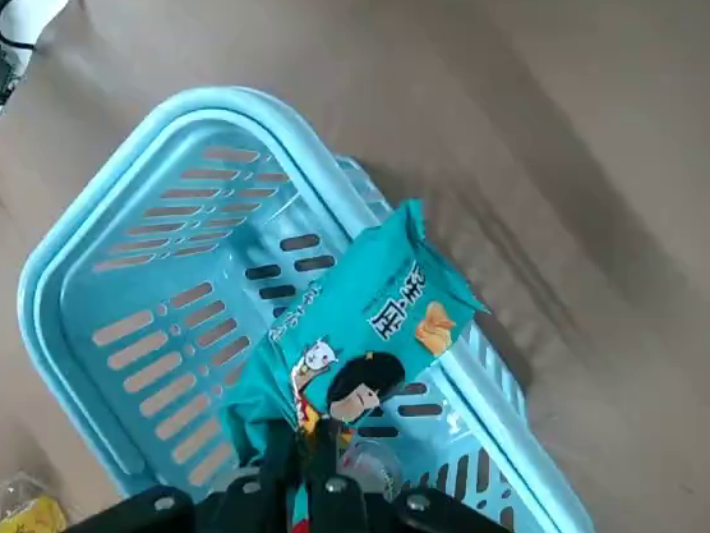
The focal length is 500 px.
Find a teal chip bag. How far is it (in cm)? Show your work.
Location: (368, 325)
Edge pixels: (231, 436), (445, 258)
Size in pixels = sqrt((445 - 231)^2 + (436 - 258)^2) = 278 px
Real size ≈ 8.7 cm
Distance from the camera = focal length * real size / size in pixels = 500 * 8.7 / 278 = 15.6 cm
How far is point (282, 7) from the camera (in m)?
0.39
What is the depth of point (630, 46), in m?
0.31
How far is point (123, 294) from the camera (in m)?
0.35
